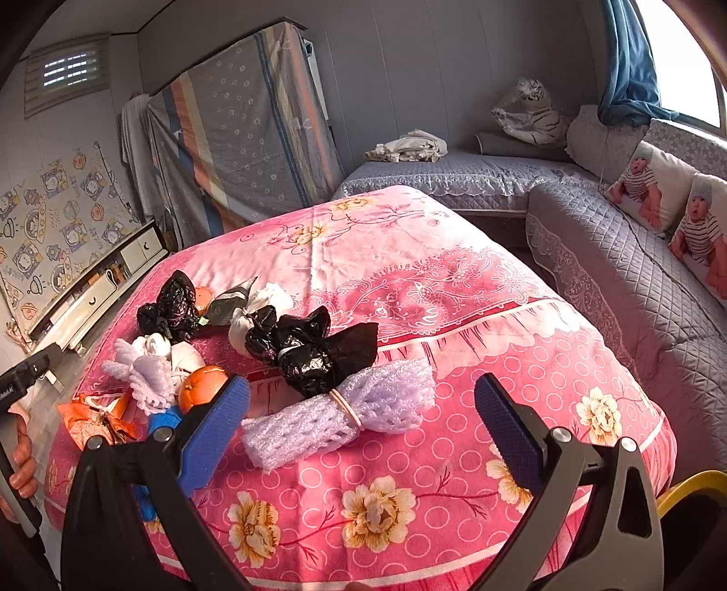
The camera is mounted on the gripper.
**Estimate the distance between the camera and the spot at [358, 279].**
approximately 1.1ft

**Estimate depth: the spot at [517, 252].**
approximately 4.2ft

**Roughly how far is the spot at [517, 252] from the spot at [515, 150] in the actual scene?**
approximately 2.7ft

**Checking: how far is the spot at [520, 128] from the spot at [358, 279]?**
approximately 6.3ft

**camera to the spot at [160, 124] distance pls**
approximately 5.2ft

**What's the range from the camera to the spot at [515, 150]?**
approximately 4.9ft

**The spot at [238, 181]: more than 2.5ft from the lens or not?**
yes

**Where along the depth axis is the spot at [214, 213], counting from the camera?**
approximately 6.7ft

